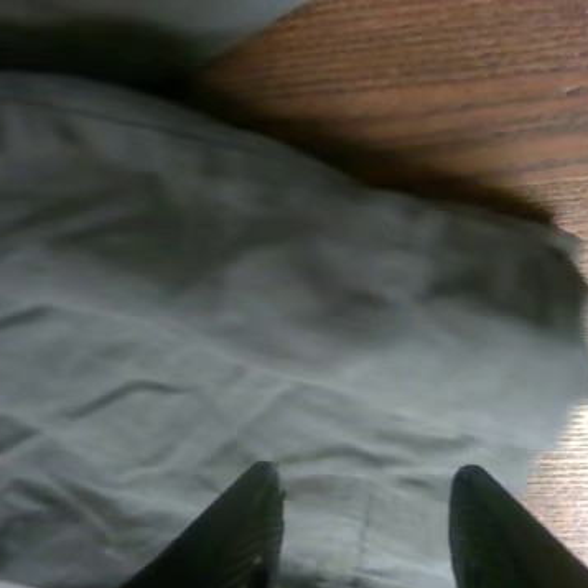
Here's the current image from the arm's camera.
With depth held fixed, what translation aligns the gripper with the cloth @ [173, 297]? left by 5.9 centimeters / up by 0.2 centimeters
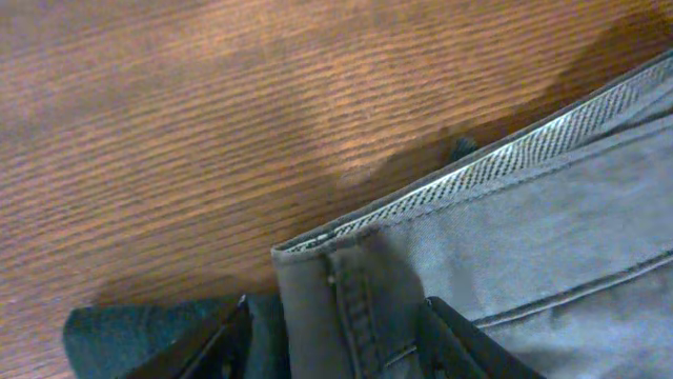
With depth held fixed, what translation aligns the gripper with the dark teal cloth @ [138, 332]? left by 5.7 centimeters / down by 0.8 centimeters
